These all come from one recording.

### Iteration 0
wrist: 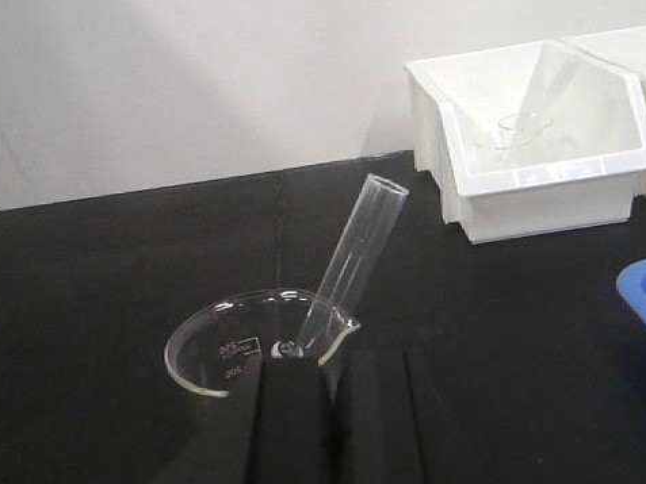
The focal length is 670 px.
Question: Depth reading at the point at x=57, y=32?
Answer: Looks like 71.0 cm.


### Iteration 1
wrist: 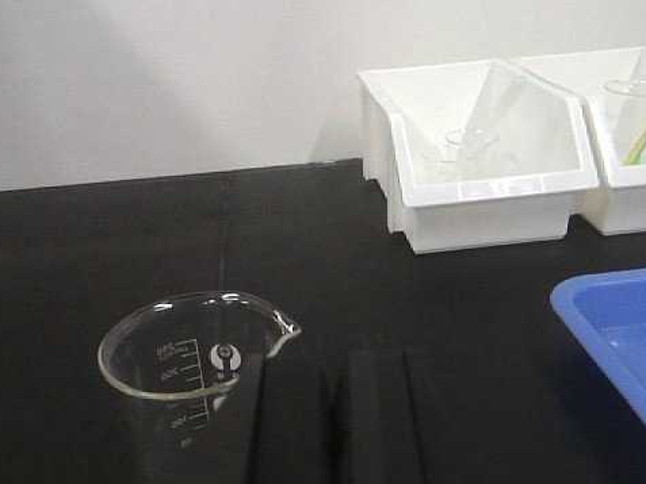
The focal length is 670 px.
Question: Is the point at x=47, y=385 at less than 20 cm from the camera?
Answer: no

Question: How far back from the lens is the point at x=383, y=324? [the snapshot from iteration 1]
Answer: Looks like 45.9 cm.

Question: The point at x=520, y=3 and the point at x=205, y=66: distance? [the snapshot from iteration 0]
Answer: Roughly 35.0 cm in a straight line.

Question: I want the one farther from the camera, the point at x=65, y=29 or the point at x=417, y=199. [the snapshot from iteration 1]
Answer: The point at x=65, y=29 is the farther one.

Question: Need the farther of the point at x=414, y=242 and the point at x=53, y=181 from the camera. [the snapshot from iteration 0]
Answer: The point at x=53, y=181 is farther.

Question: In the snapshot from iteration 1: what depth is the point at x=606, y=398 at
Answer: Estimated at 37.6 cm.

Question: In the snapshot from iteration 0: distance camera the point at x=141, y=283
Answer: Depth: 56.6 cm.

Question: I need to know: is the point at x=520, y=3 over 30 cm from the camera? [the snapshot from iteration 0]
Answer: yes

